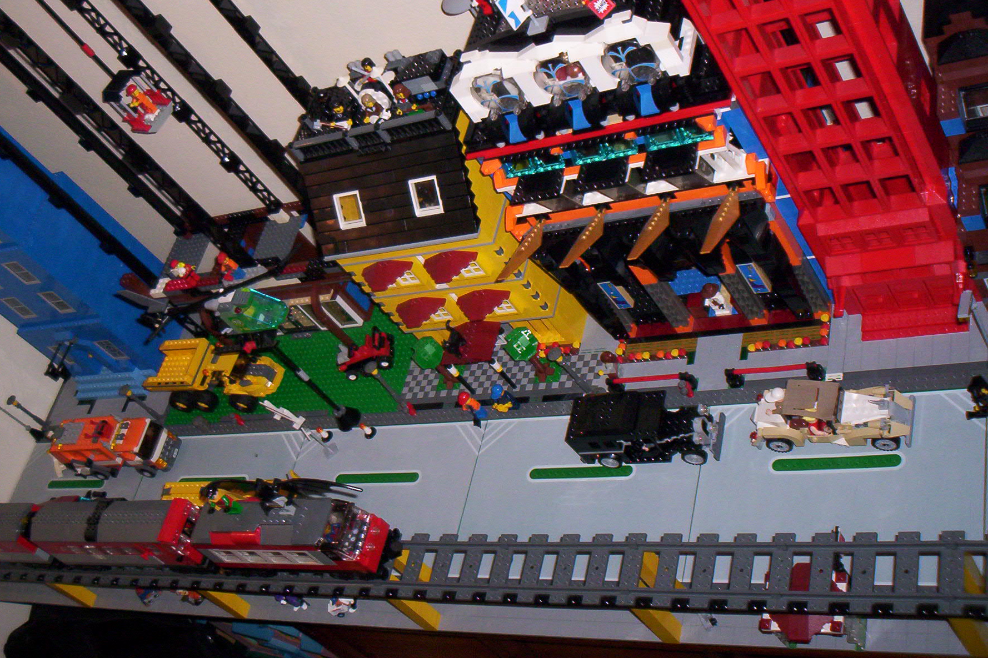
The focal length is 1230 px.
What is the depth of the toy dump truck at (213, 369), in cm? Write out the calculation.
Opposite edges: (159, 347), (281, 382)
Actual span ≈ 16.5 cm
Span in pixels = sqrt((281 - 159)^2 + (382 - 347)^2) = 127 px
Depth = focal length * actual span / span in pixels = 1230 * 16.5 / 127 = 159.8 cm
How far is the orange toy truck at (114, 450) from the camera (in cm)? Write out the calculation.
Opposite edges: (50, 447), (179, 446)
Actual span ≈ 16.9 cm
Span in pixels = sqrt((179 - 50)^2 + (447 - 446)^2) = 129 px
Depth = focal length * actual span / span in pixels = 1230 * 16.9 / 129 = 161.1 cm
